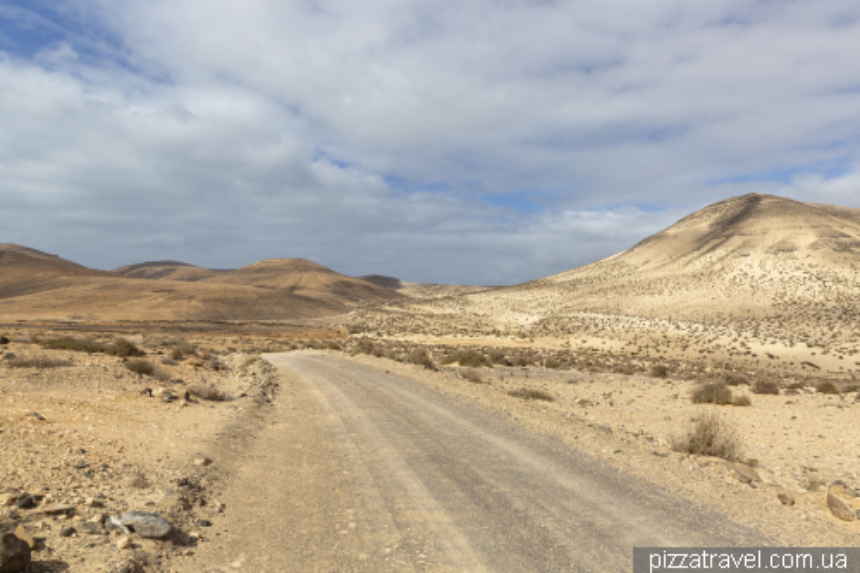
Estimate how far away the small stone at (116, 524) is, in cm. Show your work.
Edge pixels: (104, 523), (131, 531)
Physical size ≈ 32.3 cm
Size in the image = √((131 − 104)² + (531 − 523)²) = 28 px
Focal length ≈ 490 px
Distance from the camera = focal length × physical size / size in the image = 490 × 32.3 / 28 = 565.2 cm
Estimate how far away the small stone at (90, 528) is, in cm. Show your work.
Edge pixels: (74, 527), (106, 531)
Physical size ≈ 36.7 cm
Size in the image = √((106 − 74)² + (531 − 527)²) = 32 px
Distance from the camera = focal length × physical size / size in the image = 490 × 36.7 / 32 = 562.0 cm
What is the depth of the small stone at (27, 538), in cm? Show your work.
Edge pixels: (15, 526), (36, 547)
Physical size ≈ 28.4 cm
Size in the image = √((36 − 15)² + (547 − 526)²) = 30 px
Distance from the camera = focal length × physical size / size in the image = 490 × 28.4 / 30 = 463.9 cm
